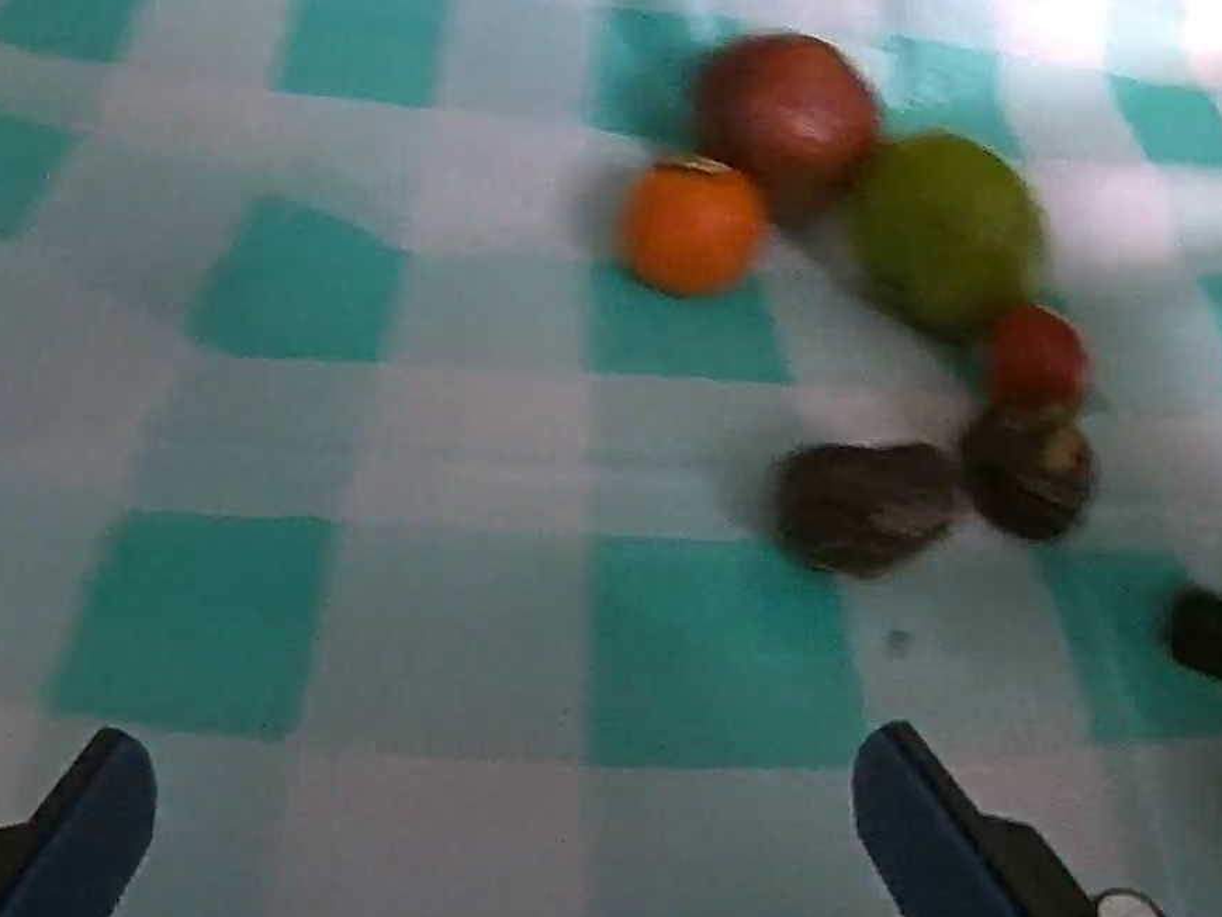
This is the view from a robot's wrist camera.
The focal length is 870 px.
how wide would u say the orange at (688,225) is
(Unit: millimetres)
43mm.
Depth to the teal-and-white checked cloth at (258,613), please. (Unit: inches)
6.8in.
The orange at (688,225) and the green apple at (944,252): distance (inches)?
2.9in.
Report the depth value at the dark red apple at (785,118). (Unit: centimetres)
22.9cm.
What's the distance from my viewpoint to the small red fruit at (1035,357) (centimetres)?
20.2cm.
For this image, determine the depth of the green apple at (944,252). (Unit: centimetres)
21.5cm.
